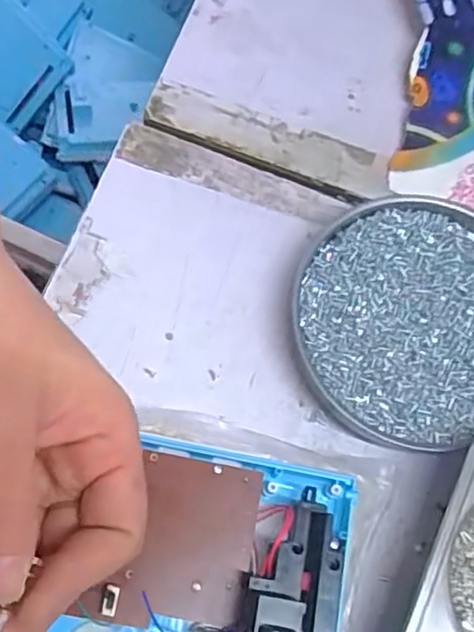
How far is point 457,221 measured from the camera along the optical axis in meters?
0.366

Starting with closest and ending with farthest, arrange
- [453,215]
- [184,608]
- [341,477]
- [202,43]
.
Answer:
[184,608], [341,477], [453,215], [202,43]

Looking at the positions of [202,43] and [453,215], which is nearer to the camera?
[453,215]

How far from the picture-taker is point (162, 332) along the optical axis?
339 mm

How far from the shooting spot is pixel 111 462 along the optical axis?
206mm

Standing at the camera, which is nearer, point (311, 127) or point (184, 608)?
point (184, 608)

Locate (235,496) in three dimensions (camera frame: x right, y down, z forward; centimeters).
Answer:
(-0.1, 8.0, 27.2)

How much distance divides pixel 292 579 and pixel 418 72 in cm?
30.5

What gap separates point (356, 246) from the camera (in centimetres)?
35.3

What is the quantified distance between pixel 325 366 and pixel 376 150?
5.46 inches

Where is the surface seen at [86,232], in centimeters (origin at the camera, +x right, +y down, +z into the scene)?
(-8.3, -4.4, 35.5)

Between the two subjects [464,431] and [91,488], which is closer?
[91,488]

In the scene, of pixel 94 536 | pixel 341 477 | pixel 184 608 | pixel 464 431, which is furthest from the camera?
pixel 464 431

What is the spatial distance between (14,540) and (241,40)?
340 millimetres

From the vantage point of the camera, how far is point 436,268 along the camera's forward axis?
0.361m

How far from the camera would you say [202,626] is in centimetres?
24.8

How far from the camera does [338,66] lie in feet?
1.363

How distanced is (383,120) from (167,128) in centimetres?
12.7

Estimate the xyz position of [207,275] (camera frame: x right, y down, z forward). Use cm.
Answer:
(-1.7, -2.0, 35.5)

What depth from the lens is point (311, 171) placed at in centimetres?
38.5

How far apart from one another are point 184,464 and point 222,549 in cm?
4.0

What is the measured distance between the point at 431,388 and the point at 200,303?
129mm

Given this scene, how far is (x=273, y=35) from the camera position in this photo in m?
0.419
